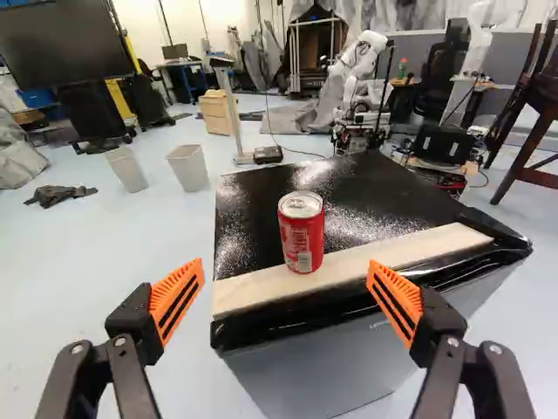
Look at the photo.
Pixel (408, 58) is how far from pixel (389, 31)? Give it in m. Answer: 0.50 metres
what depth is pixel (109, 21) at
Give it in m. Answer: 2.33 metres
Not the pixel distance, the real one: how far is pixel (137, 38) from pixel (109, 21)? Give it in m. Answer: 3.58 metres
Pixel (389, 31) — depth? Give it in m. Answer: 2.82 metres
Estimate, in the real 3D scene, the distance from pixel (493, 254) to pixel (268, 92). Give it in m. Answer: 7.26 metres
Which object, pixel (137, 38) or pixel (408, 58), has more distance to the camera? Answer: Pixel (137, 38)
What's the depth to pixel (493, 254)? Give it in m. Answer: 0.31 metres
